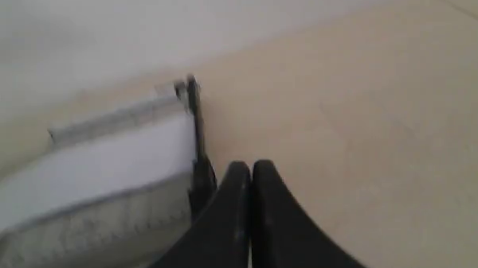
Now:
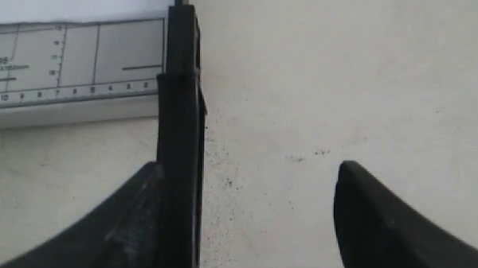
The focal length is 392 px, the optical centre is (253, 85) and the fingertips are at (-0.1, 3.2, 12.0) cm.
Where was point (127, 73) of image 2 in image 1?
[169, 209]
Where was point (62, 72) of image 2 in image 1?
[128, 221]
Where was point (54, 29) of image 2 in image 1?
[122, 198]
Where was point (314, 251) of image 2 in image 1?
out of view
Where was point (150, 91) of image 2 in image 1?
[186, 213]
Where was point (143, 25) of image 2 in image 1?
[178, 179]
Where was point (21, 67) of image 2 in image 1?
[102, 225]
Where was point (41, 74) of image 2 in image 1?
[115, 226]
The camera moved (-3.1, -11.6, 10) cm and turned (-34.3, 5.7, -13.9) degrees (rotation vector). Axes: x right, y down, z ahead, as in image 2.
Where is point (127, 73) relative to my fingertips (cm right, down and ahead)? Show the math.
Same point in image 1: (169, 209)
Lens distortion: small
Corrected for the turn = (169, 209) rotated by (34.3, -5.7, 13.9) degrees = (126, -61)
Parallax in y = -61 - 73 = -134 px
Pixels from centre = -61 - 85 = -146 px
Depth = (focal length * move down - pixels from centre * move ahead) / parallax = (392 * (-11.6) - (-146) * 10) / (-134) = (-4547.2 - (-1460)) / (-134) = -3087.2 / (-134) = 23.0 cm
Right of the camera = (x - centre x) * depth / focal length = (127 - 253) * 23.0 / 392 = -7.4 cm
Down from the camera = (y - centre y) * depth / focal length = (73 - 85) * 23.0 / 392 = -0.7 cm
From the fingertips = (right, down, depth) - fingertips = (-7.4, -0.7, 23.0) - (-0.1, 3.2, 12.0) = (-7.3, -3.9, 11.0) cm
Would closing now pinch that exact spot? no
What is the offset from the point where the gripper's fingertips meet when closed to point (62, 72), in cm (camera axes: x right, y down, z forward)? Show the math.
Same point in image 1: (128, 221)
Lens distortion: small
Corrected for the turn = (128, 221) rotated by (34.3, -5.7, 13.9) degrees = (82, -60)
Parallax in y = -60 - 72 = -132 px
Pixels from centre = -60 - 85 = -145 px
Depth = (focal length * move down - pixels from centre * move ahead) / parallax = (392 * (-11.6) - (-145) * 10) / (-132) = (-4547.2 - (-1450)) / (-132) = -3097.2 / (-132) = 23.5 cm
Right of the camera: about -11.3 cm
Down from the camera: about -0.7 cm
From the fingertips = (right, down, depth) - fingertips = (-11.3, -0.7, 23.5) - (-0.1, 3.2, 12.0) = (-11.2, -3.9, 11.5) cm
Would closing now pinch that exact spot? no
